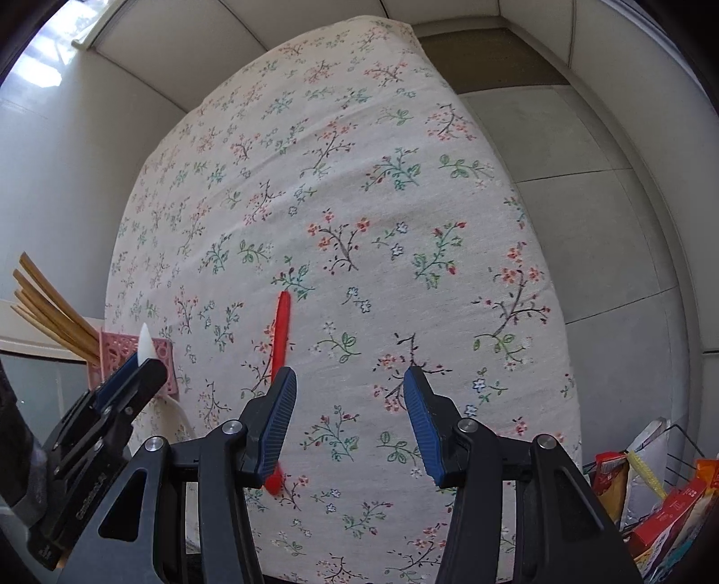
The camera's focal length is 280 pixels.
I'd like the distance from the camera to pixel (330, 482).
18.9 cm
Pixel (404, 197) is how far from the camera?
19.8 cm
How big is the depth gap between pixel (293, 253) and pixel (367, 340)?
3.5 cm
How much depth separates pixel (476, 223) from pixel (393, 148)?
3.5 cm
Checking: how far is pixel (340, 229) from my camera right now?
21.6 cm
